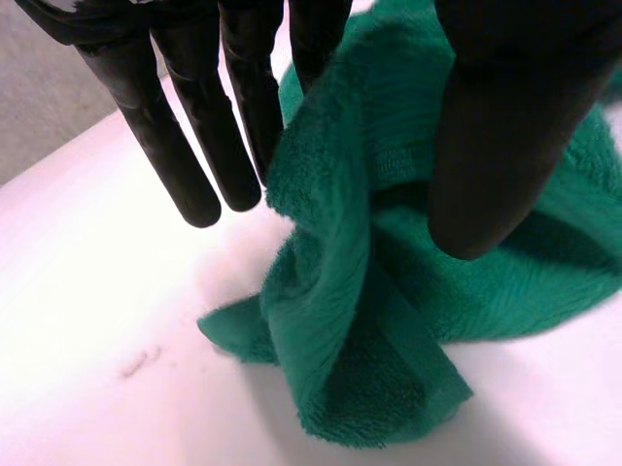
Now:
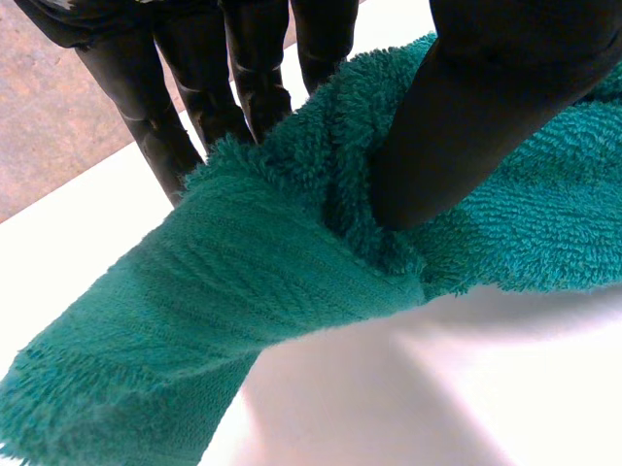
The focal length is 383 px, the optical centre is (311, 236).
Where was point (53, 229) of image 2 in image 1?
[46, 194]
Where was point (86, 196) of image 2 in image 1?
[75, 162]
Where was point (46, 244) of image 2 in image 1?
[40, 208]
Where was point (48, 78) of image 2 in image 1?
[26, 41]
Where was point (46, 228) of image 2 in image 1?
[38, 194]
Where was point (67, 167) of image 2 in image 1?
[53, 135]
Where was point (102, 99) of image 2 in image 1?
[84, 64]
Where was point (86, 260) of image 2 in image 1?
[83, 219]
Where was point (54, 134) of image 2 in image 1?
[37, 101]
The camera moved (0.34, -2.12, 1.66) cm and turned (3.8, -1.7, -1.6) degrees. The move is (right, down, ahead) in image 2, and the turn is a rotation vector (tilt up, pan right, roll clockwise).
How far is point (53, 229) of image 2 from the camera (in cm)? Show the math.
In image 1: (46, 194)
Lens distortion: small
Without the rotation = (46, 194) rotated by (-3.8, 1.7, 1.6) degrees = (65, 213)
Disparity in y = 213 - 229 = -16 px
Pixels from centre = 213 - 236 = -23 px
Depth = (focal length * move down - pixels from centre * move ahead) / disparity = (383 * (-2.12) - (-23) * 1.66) / (-16) = (-811.96 - (-38.18)) / (-16) = -773.78 / (-16) = 48.4 cm
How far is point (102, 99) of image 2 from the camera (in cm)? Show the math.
In image 1: (84, 64)
Lens distortion: small
Without the rotation = (84, 64) rotated by (-3.8, 1.7, 1.6) degrees = (109, 90)
Disparity in y = 90 - 99 = -9 px, too small to triangulate
Depth ≈ 60.8 cm
